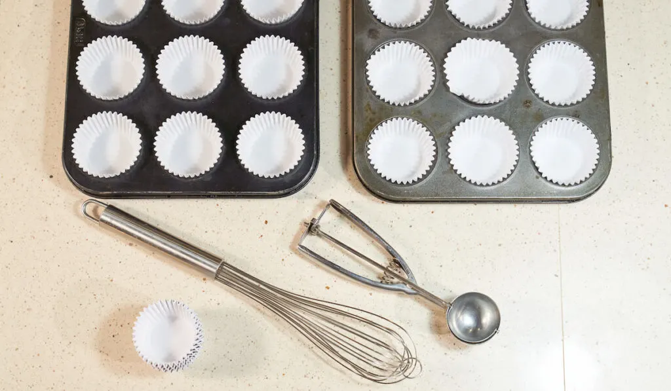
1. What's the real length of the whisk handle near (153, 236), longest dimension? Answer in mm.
About 144 millimeters
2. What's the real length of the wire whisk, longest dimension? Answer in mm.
About 370 millimeters
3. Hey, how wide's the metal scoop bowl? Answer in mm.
About 54 millimeters
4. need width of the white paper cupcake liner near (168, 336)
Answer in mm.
About 69 millimeters
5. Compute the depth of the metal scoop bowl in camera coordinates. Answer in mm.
About 706 millimeters
